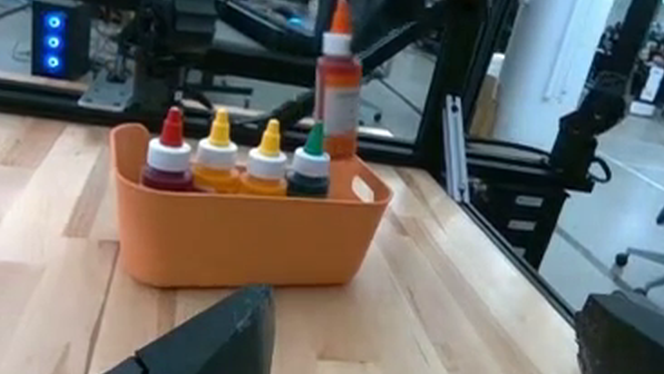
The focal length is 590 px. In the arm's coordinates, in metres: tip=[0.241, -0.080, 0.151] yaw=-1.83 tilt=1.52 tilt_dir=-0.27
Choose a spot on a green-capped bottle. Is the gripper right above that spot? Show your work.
Green-capped bottle: at (311, 164)
Where the gripper would land: below the picture
Gap right in the picture ≈ -0.043 m
Gap up in the picture ≈ 0.338 m
Picture right, in the arm's axes = (cos(yaw), sin(yaw)) = (cos(-1.83), sin(-1.83)) = (-0.256, -0.967)
Picture up, in the arm's axes = (-sin(yaw), cos(yaw)) = (0.967, -0.256)
Move = gap right · picture right + gap up · picture up = -0.043 · (-0.256, -0.967) + 0.338 · (0.967, -0.256) = (0.338, -0.045) m
New position = tip + move = (0.241, -0.080) + (0.338, -0.045) = (0.579, -0.125) m
Distance to move = √(0.338² + (-0.045)²) = 0.341 m
Lined up (within 0.02 m)? 0.341 ≥ 0.02, so no
